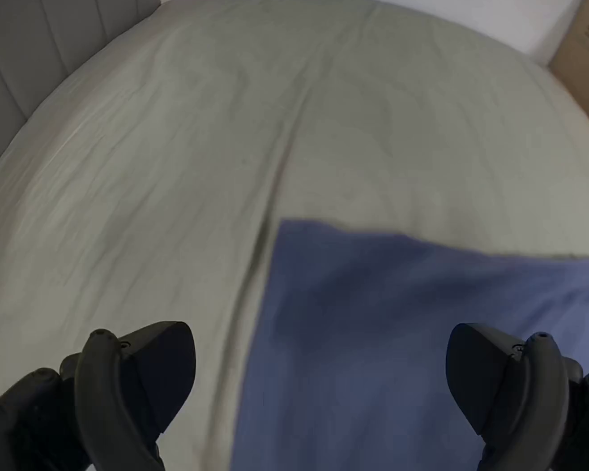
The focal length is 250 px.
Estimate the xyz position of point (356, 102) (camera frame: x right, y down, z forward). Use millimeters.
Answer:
(67, -149, 252)

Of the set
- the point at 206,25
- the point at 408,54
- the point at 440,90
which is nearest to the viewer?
the point at 440,90

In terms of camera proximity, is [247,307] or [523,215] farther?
[523,215]

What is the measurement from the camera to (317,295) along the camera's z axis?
164 millimetres

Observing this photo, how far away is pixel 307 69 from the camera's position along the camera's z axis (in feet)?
0.93

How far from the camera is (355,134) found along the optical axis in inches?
8.98

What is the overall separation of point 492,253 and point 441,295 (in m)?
0.07

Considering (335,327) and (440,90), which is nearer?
(335,327)

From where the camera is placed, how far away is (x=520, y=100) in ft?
0.98

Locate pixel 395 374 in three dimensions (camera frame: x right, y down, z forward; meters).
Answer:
(0.062, 0.091, 0.141)

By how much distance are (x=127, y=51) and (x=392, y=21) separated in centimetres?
58.2

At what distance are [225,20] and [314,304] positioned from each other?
550 millimetres

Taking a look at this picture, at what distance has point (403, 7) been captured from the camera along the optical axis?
50.4 cm

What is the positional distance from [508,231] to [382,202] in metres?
0.13

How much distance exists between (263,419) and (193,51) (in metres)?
0.46

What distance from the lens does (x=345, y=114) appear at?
0.24 m

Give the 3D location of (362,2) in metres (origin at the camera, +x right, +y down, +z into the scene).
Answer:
(0.172, -0.642, 0.482)

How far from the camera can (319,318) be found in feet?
0.52

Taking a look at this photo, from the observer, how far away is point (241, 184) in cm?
20.2

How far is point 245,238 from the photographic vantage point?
18.2 centimetres

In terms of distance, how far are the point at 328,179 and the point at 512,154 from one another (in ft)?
0.83

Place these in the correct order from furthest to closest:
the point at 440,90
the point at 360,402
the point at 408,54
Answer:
the point at 408,54
the point at 440,90
the point at 360,402

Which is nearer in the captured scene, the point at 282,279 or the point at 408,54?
the point at 282,279
